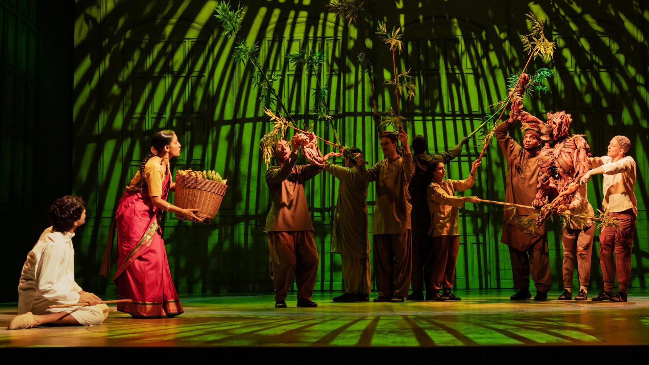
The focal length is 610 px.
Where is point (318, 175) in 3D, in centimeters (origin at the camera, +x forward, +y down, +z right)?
(788, -9, -7)

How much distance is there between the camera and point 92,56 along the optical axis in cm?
812

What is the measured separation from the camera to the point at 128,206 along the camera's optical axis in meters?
4.08

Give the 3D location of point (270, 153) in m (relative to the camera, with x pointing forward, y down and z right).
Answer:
(5.29, -0.25, -0.47)

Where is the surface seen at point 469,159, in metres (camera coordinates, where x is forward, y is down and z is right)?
(7.86, -0.30, 1.88)

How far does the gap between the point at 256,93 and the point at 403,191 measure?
3248mm

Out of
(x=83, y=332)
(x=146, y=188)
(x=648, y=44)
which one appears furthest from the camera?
(x=648, y=44)

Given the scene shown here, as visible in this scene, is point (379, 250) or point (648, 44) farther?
point (648, 44)

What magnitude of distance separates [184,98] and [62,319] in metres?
4.97

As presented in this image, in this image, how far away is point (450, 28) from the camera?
810 centimetres

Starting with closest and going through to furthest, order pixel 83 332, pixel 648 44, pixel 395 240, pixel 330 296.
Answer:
pixel 83 332
pixel 395 240
pixel 330 296
pixel 648 44

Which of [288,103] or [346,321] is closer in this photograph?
[346,321]

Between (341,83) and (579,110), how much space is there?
3130 mm

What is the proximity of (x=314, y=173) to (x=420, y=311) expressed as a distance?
5.49 feet

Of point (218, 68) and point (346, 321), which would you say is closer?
point (346, 321)

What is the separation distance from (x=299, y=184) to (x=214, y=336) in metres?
2.69

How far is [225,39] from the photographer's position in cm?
816

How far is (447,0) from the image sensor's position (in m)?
8.15

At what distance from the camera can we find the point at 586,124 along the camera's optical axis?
26.0 ft

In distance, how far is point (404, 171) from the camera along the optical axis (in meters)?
5.36

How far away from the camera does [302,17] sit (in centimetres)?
816

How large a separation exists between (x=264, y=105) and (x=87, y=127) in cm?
250

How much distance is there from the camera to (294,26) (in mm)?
8148
